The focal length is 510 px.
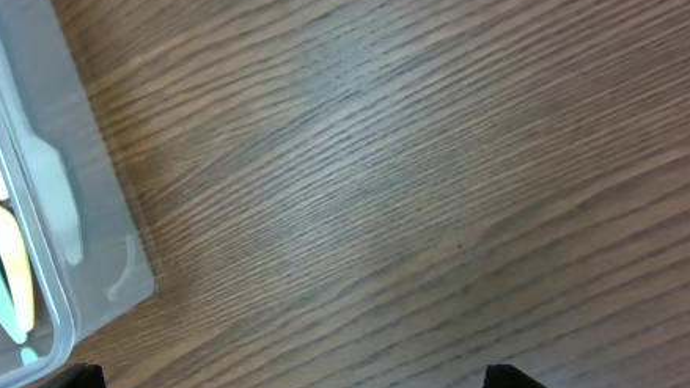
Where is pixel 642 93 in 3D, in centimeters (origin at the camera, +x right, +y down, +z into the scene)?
(13.6, -4.6, 25.4)

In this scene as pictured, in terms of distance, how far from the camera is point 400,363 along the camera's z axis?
273mm

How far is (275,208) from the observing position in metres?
0.278

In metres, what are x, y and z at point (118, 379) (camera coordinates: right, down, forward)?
(-0.139, 0.114, 0.295)

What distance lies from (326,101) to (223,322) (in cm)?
13.7

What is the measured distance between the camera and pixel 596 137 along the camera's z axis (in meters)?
0.257

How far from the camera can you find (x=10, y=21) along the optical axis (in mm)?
293

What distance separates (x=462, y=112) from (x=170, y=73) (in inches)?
6.35

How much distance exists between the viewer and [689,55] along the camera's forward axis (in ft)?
0.824

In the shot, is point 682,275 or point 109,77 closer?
point 682,275

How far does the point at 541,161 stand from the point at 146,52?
220mm

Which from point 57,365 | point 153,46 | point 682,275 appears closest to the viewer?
point 57,365

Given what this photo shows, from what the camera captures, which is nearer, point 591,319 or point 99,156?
point 591,319

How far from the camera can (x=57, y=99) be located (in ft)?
0.952

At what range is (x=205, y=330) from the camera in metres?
0.287

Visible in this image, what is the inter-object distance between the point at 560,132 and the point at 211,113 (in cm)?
18.0

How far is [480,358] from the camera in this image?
0.879 feet

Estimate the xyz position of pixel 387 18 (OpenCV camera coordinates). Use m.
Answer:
(0.021, -0.090, 0.267)

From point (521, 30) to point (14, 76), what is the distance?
28.9 centimetres

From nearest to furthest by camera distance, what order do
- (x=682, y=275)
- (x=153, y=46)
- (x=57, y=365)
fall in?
(x=57, y=365), (x=682, y=275), (x=153, y=46)

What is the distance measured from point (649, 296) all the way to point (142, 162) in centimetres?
27.2

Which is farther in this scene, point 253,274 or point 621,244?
point 253,274

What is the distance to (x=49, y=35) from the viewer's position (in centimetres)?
29.1
